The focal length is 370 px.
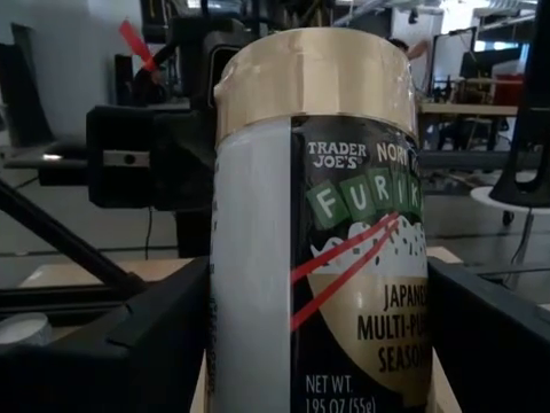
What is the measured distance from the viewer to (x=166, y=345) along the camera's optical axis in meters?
0.070

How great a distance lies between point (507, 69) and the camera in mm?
2511

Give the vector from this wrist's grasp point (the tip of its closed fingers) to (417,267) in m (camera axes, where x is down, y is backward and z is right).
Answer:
(-0.005, 0.024, 0.020)

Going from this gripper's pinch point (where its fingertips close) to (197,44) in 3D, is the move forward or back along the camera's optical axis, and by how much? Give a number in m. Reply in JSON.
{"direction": "forward", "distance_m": 0.184}

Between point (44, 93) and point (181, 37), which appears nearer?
point (181, 37)

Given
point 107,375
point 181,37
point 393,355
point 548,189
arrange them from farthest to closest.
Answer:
point 548,189 > point 181,37 > point 393,355 > point 107,375

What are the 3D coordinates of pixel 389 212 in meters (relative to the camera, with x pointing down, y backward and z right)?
(0.001, -0.081, 0.025)

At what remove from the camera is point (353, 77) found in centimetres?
8.5

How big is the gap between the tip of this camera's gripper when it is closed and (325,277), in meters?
0.034

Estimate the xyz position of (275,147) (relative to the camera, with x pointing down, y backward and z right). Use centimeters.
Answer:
(-1.3, -8.2, 0.0)

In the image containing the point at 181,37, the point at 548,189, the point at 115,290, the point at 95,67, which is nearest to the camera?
the point at 181,37

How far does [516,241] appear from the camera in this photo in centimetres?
279.6

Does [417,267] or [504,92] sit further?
[504,92]

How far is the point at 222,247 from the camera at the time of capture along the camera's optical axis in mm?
87

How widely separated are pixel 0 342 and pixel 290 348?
17.74 inches

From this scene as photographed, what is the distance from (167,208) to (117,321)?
0.170 m

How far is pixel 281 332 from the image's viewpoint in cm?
7.4

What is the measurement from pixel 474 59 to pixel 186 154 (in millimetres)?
3101

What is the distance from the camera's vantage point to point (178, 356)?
0.076 metres

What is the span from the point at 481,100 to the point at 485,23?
271.3cm

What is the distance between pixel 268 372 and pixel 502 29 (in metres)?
5.451

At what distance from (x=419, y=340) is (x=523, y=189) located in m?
1.732

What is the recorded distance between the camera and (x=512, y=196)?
148.6 cm

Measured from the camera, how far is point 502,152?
2.155 metres

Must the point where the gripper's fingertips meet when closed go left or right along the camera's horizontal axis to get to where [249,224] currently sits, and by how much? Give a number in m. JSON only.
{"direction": "left", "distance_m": 0.018}

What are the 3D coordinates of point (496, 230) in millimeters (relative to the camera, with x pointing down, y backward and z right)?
(194, -3018, 1830)

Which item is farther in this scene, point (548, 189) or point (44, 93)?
point (44, 93)
